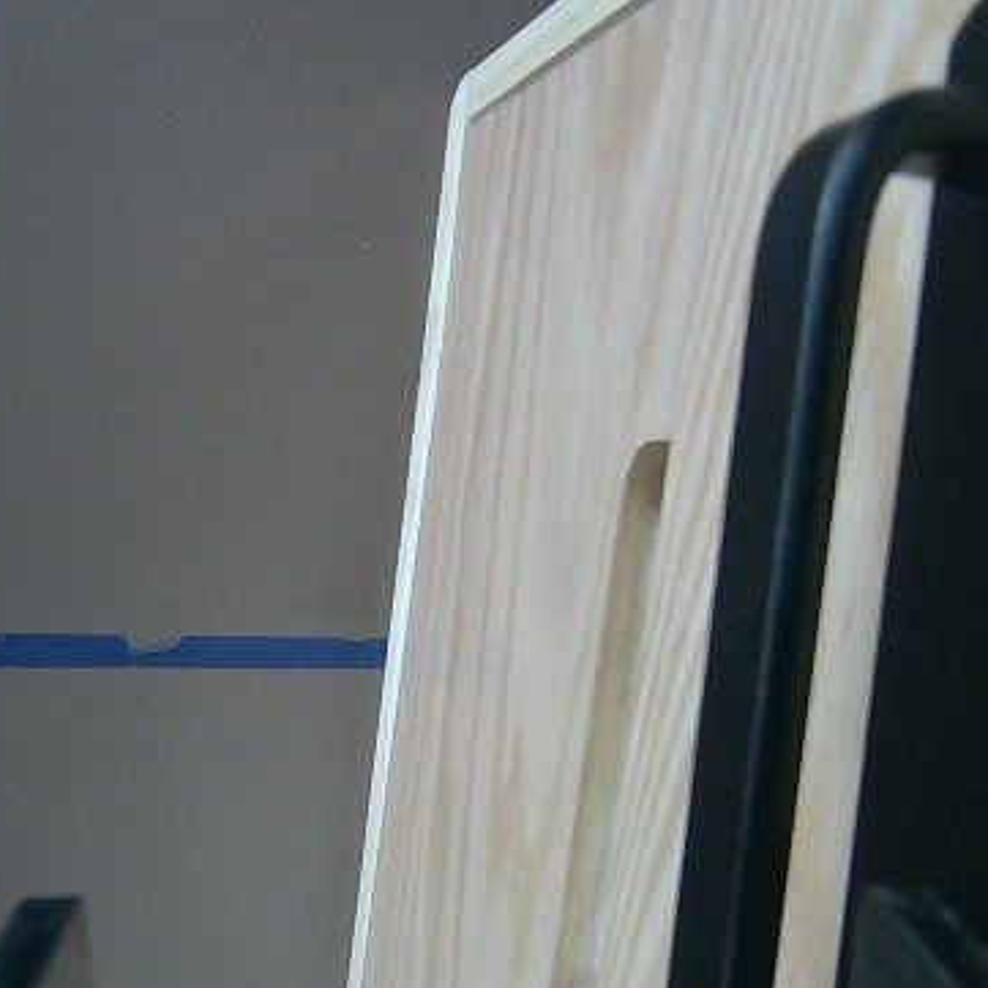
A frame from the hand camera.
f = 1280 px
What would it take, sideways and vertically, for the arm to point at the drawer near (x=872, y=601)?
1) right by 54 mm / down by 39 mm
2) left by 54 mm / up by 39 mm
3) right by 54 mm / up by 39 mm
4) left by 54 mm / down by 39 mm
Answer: 3
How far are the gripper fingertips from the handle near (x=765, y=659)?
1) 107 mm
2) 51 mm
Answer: 2
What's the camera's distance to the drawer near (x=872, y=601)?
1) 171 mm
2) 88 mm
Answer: 1
